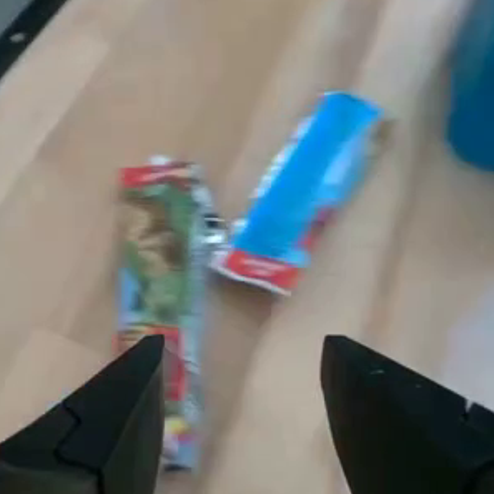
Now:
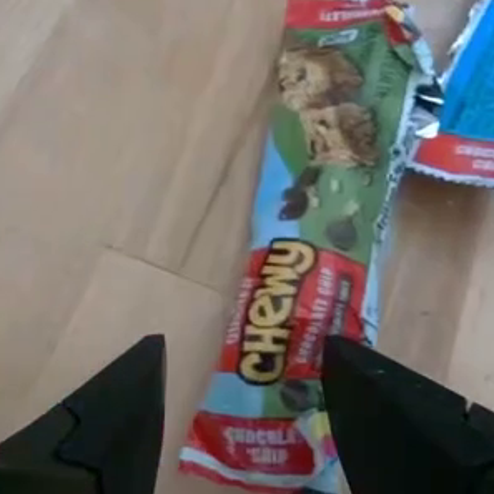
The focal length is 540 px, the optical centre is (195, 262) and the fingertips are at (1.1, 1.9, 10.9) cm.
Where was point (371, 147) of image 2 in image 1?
[179, 257]
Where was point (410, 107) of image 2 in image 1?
[200, 227]
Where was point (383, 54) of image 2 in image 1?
[181, 198]
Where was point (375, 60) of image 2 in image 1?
[176, 202]
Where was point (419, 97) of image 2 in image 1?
[207, 219]
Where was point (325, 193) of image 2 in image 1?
[154, 291]
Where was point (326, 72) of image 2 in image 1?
[150, 214]
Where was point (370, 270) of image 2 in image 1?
[184, 335]
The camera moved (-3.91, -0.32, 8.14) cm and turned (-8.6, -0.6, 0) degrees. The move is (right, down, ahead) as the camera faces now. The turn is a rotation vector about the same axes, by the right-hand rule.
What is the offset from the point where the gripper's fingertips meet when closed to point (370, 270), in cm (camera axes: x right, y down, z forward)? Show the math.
Match in image 1: (184, 335)
Lens distortion: small
Corrected for the turn = (184, 335) rotated by (8.6, 0.6, 0) degrees = (190, 254)
Disparity in x = 190 - 370 = -180 px
Pixels from centre = 190 - 195 = -5 px
Depth = (focal length * move right - pixels from centre * move ahead) / disparity = (540 * (-3.91) - (-5) * 8.14) / (-180) = (-2111.4 - (-40.7)) / (-180) = -2070.7 / (-180) = 11.5 cm
Right of the camera = (x - centre x) * depth / focal length = (370 - 195) * 11.5 / 540 = 3.7 cm
Down from the camera = (y - centre y) * depth / focal length = (270 - 262) * 11.5 / 540 = 0.2 cm
From the fingertips = (right, down, depth) - fingertips = (3.7, 0.2, 11.5) - (1.1, 1.9, 10.9) = (2.6, -1.7, 0.6) cm
If I closed now, would that point be between the fingertips? maybe
